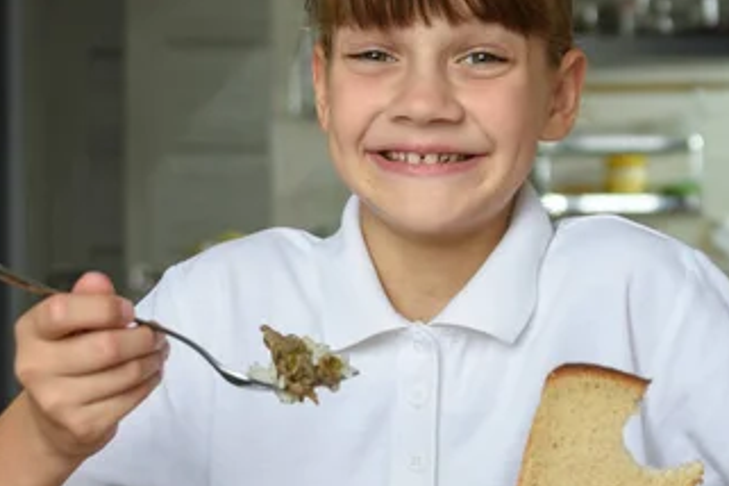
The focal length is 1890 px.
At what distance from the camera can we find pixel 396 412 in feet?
4.78

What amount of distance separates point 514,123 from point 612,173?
148 inches

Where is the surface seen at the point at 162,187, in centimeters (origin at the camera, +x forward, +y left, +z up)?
(666, 71, 20)

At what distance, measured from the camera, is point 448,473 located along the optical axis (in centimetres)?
145

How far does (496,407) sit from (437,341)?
0.07m

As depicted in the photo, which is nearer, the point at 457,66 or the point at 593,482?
the point at 593,482

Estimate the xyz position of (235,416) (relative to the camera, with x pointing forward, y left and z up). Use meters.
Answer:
(1.52, 0.10, -0.14)

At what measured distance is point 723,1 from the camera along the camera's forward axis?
4.93 m

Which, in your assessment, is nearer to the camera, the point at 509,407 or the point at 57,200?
the point at 509,407

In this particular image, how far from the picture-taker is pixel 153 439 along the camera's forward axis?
60.1 inches

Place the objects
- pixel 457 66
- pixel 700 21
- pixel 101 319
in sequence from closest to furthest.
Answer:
pixel 101 319 < pixel 457 66 < pixel 700 21

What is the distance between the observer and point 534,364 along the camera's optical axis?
4.85ft

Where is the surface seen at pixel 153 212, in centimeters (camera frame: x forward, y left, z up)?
(667, 74, 11)

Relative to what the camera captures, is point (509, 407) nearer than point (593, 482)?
No

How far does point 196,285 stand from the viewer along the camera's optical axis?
1.58 metres

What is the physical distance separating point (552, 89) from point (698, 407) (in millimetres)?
275

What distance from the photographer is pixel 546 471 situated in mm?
1115

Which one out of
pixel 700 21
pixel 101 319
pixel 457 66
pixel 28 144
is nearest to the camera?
pixel 101 319

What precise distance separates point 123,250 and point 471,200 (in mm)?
5560

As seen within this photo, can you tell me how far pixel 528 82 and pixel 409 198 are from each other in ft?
0.41

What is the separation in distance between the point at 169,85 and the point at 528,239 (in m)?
5.27

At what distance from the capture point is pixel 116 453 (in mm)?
1510

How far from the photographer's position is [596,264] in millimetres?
1530
